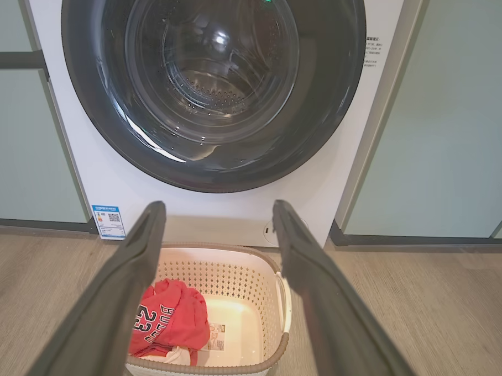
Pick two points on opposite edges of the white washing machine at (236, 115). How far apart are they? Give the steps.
True size ≈ 59.7 cm
Opposite edges: (59, 115), (367, 115)
Apparent size = 367 − 59 = 308 px
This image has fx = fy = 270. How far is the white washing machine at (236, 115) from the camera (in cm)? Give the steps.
Depth = focal length × true size ÷ apparent size = 270 × 59.7 ÷ 308 = 52.3 cm
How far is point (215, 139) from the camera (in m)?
0.556
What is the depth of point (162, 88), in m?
0.515
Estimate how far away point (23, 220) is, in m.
0.722
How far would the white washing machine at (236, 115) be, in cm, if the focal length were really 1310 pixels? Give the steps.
Depth = focal length × true size ÷ apparent size = 1310 × 59.7 ÷ 308 = 253.9 cm
